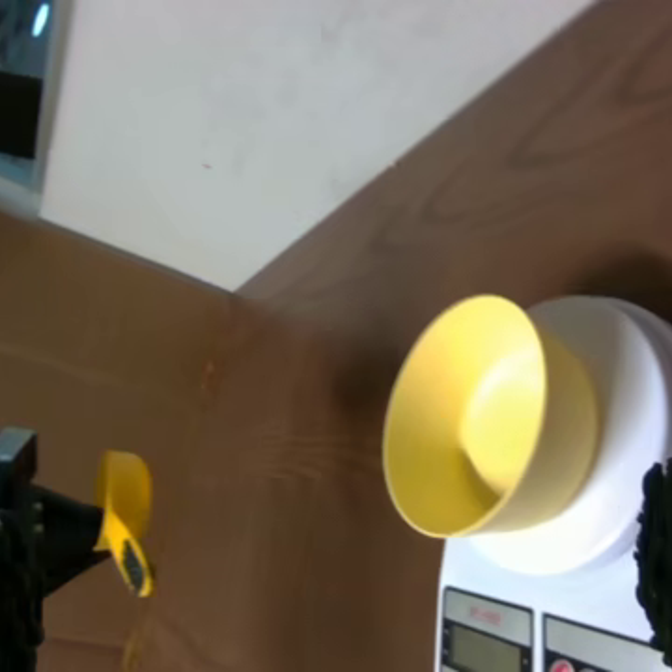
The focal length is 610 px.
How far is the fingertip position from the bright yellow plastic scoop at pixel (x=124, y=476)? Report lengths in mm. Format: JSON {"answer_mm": 327}
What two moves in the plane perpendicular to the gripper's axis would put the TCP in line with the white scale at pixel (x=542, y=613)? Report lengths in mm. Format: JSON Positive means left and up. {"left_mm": -107, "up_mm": -169}
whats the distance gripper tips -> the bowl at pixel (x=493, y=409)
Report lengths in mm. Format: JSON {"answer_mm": 260}
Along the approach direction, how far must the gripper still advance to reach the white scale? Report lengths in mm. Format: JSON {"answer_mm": 133}
